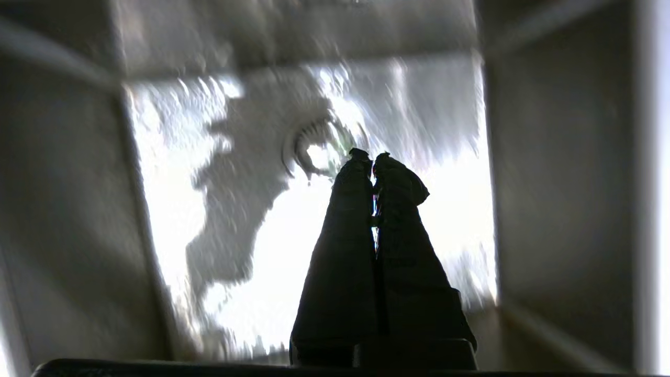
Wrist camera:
The camera sees pixel (36, 256) at a depth of 273 millimetres.
The depth of pixel (576, 282) is 380 millimetres.
From where the picture was taken, pixel (126, 329) is about 380 millimetres away.
